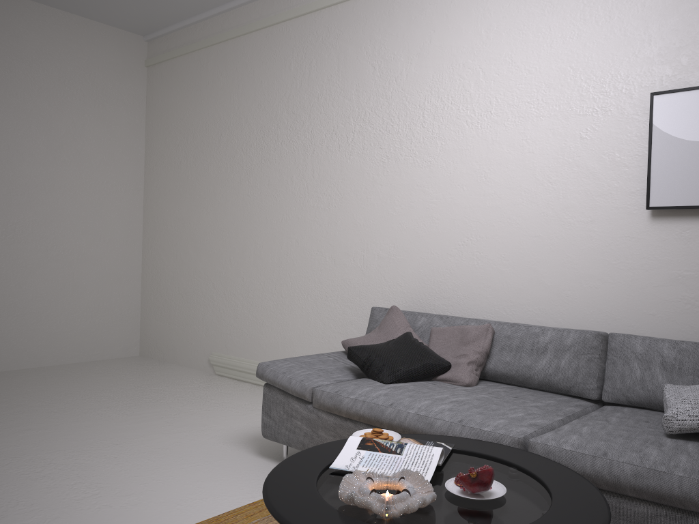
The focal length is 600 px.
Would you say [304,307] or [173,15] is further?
[173,15]

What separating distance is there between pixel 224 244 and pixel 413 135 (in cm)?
212

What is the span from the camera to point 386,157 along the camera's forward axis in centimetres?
412

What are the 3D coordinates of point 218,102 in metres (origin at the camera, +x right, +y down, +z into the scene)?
(-1.37, -1.42, 5.33)

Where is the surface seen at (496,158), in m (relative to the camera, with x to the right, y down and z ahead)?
(0.73, -0.62, 3.58)

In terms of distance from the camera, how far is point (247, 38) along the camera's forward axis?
5.08m

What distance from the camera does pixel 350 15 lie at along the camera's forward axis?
434cm

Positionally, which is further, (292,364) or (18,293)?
(18,293)

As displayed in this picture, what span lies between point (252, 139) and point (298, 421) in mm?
2812

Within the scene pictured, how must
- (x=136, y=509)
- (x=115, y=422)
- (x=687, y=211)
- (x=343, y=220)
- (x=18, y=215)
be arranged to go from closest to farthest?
(x=136, y=509) < (x=687, y=211) < (x=115, y=422) < (x=343, y=220) < (x=18, y=215)

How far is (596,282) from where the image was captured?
10.5ft

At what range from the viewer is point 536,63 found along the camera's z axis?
3.43 m

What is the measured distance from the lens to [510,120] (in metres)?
3.53

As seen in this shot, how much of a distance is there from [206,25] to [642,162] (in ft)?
13.4

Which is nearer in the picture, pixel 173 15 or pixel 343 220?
pixel 343 220

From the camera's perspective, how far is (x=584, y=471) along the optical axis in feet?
6.73

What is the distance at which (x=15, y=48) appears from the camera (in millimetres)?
5172

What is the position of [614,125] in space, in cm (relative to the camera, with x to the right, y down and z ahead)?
(125, -71, 315)

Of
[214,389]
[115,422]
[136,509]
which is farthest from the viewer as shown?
[214,389]

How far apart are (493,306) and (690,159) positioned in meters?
1.31

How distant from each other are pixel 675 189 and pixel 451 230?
1309mm

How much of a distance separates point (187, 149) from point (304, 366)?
324 centimetres

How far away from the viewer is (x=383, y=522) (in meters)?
1.46
